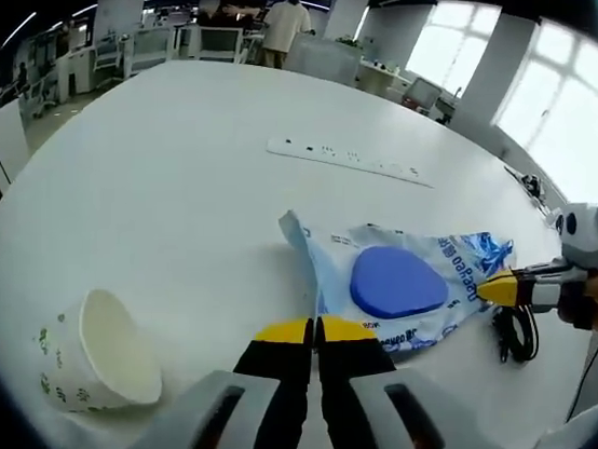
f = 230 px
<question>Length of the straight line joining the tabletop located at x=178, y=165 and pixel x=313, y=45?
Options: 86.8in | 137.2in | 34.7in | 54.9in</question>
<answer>54.9in</answer>
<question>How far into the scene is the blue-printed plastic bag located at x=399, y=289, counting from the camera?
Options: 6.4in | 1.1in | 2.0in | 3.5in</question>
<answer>6.4in</answer>
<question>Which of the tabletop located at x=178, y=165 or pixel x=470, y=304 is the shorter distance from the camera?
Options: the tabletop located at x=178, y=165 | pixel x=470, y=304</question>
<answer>pixel x=470, y=304</answer>
